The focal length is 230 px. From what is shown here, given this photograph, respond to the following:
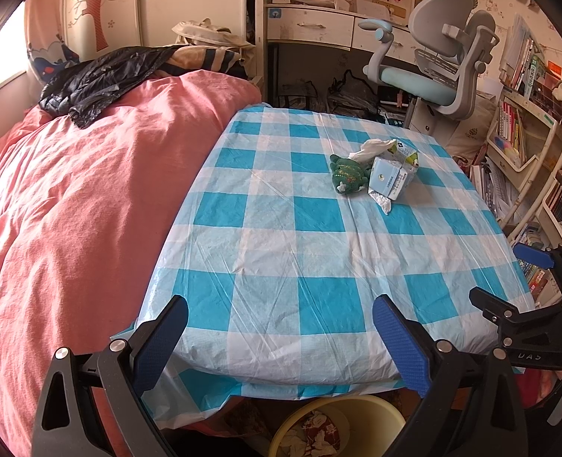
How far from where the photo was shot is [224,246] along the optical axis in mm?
222

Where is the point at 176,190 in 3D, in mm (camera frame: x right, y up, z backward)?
(-136, 51, -277)

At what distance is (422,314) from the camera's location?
17.6 centimetres

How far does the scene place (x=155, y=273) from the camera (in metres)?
0.195

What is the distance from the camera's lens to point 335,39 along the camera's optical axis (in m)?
0.803

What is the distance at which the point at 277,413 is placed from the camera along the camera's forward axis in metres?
0.373

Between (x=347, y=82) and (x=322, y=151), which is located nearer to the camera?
(x=322, y=151)

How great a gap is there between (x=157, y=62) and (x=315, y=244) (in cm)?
67.9

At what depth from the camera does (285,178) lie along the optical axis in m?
0.305

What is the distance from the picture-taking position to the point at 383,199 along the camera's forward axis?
0.909 ft

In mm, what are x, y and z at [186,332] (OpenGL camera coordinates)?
(-75, -82, -158)

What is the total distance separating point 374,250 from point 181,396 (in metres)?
0.245

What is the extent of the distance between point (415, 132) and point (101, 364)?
0.641m

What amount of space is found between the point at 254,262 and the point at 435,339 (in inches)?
7.34

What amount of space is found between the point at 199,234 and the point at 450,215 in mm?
339

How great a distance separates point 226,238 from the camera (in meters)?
0.229

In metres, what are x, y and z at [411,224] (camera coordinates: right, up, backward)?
(0.166, 0.005, -0.259)

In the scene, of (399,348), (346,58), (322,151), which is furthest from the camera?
(346,58)

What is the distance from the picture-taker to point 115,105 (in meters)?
0.381

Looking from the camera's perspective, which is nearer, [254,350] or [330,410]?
[254,350]

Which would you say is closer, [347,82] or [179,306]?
[179,306]

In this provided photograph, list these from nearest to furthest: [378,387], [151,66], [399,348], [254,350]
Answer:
1. [399,348]
2. [254,350]
3. [378,387]
4. [151,66]

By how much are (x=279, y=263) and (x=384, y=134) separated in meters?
0.397
